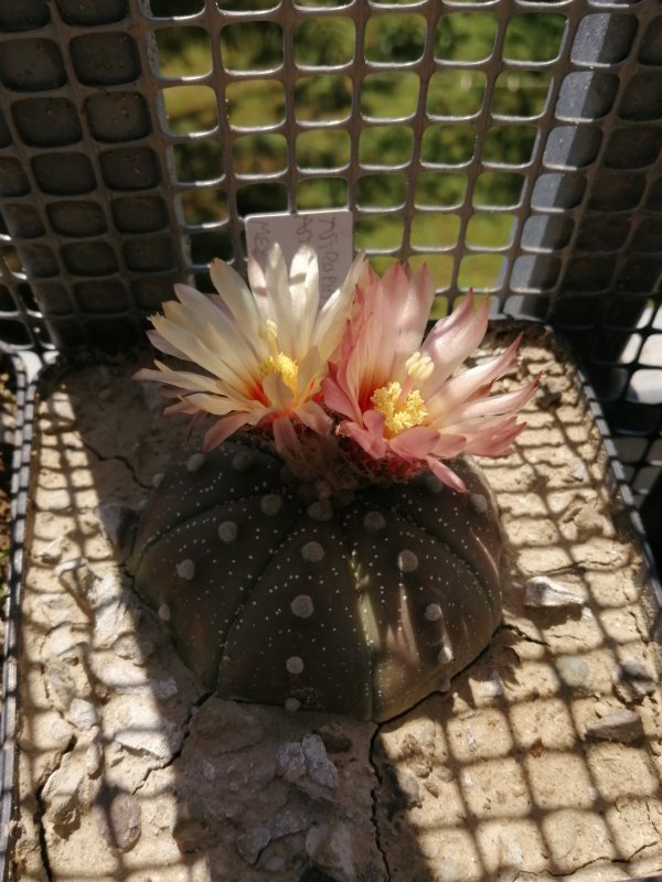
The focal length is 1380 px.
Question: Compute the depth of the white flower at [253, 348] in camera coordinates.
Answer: The depth of the white flower at [253, 348] is 246 millimeters.

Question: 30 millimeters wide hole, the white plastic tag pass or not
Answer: Yes

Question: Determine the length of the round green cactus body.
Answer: The real-world length of the round green cactus body comes to approximately 67 millimeters.

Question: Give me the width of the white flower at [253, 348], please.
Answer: The physical width of the white flower at [253, 348] comes out to 44 millimeters.

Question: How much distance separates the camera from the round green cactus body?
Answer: The round green cactus body sits 244 millimeters from the camera.

